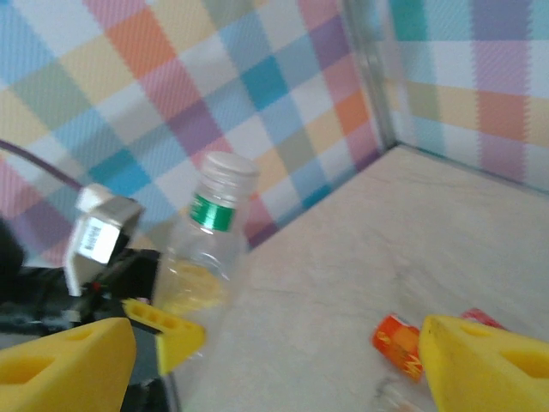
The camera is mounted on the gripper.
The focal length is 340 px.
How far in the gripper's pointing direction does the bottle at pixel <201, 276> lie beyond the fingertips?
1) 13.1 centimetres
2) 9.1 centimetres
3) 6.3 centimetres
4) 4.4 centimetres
1)
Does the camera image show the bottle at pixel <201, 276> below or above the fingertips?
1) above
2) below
1)
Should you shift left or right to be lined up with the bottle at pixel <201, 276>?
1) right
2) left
2)
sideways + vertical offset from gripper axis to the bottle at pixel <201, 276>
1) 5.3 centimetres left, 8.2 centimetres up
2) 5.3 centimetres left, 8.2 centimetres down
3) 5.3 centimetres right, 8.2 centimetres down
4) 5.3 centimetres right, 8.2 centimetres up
2)
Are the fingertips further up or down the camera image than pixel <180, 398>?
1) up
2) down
1)
